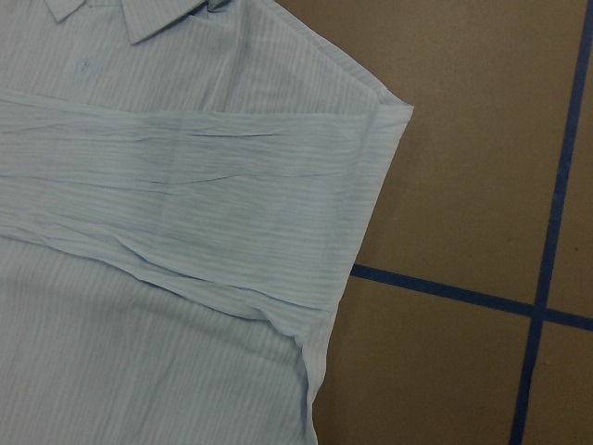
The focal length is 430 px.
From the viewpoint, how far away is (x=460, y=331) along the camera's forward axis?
33.6 cm

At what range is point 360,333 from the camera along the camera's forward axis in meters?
0.334

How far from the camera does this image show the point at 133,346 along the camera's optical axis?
0.327m

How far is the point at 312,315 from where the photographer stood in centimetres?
32.7

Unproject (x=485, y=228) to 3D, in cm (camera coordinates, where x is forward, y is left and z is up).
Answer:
(34.6, -15.2, -0.6)

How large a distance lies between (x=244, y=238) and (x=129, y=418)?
159 mm

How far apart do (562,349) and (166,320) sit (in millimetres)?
310

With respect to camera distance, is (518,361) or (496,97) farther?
(496,97)

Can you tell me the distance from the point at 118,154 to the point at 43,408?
20.2cm

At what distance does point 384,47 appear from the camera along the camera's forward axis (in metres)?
0.363

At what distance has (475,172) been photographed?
0.352 meters

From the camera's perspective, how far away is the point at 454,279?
341mm

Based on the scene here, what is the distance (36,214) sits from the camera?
33.5 cm

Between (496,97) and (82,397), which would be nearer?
(82,397)

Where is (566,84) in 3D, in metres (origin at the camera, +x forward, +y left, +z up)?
(0.362, -0.228, 0.116)

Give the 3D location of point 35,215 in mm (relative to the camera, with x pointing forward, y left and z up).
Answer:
(334, 205, 4)

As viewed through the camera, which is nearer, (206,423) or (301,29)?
(206,423)

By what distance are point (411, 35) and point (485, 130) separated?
10.1 cm

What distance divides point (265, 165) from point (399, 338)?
17.4 cm

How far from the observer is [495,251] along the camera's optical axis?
13.55 inches

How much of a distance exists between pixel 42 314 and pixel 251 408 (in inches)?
6.89
